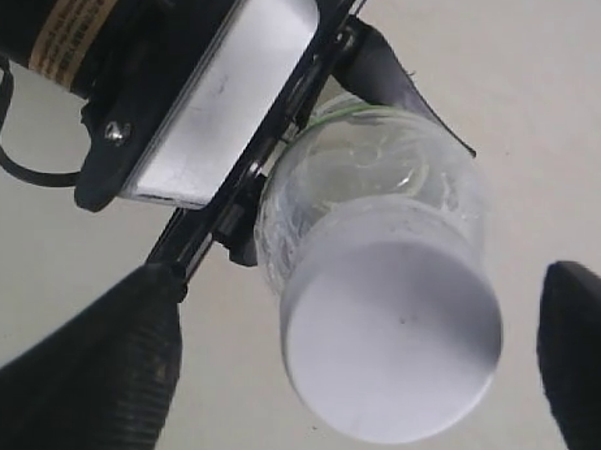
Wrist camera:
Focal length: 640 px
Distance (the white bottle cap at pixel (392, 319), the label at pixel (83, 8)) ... 0.15 m
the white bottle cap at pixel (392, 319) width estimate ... 0.04 m
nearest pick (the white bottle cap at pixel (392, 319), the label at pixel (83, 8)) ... the white bottle cap
